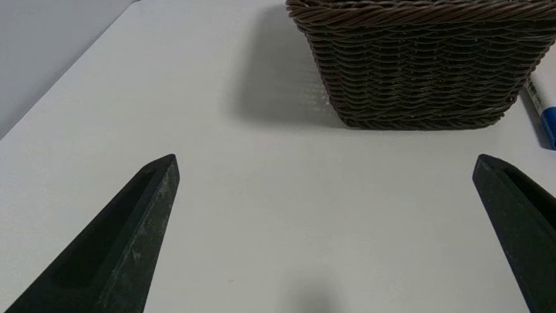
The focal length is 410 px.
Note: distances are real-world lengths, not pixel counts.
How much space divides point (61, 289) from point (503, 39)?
29.7 cm

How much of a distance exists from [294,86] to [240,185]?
0.149 metres

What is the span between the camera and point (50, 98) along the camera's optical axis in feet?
1.386

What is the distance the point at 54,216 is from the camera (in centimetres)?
29.9

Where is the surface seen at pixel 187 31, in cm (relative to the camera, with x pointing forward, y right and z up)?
(54.4, -11.9, 16.5)

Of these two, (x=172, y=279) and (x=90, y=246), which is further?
(x=172, y=279)

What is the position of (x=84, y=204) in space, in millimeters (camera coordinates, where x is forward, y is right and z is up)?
(307, -145, -36)

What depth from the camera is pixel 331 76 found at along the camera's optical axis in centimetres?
32.2

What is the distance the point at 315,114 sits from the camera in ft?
1.242

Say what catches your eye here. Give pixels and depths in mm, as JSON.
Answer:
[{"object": "basket", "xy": [432, 41], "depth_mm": 279}]

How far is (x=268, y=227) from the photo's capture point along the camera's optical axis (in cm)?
28.0

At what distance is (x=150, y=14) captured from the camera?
600 millimetres

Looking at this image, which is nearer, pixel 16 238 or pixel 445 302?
pixel 445 302

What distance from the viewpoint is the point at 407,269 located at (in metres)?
0.248

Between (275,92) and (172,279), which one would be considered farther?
(275,92)

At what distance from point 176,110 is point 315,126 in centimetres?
13.8

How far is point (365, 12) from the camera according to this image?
0.844 ft
